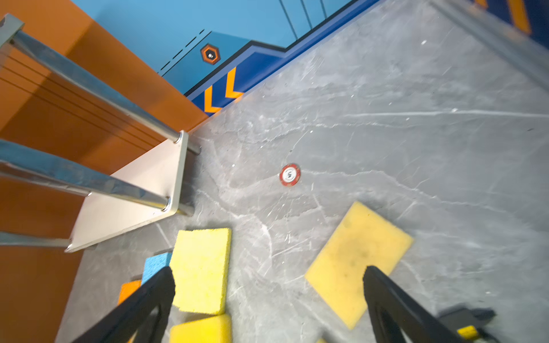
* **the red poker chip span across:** 4 cm
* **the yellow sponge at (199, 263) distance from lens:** 34 cm
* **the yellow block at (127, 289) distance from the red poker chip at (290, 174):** 44 cm
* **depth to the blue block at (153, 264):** 42 cm
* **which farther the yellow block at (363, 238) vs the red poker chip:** the red poker chip
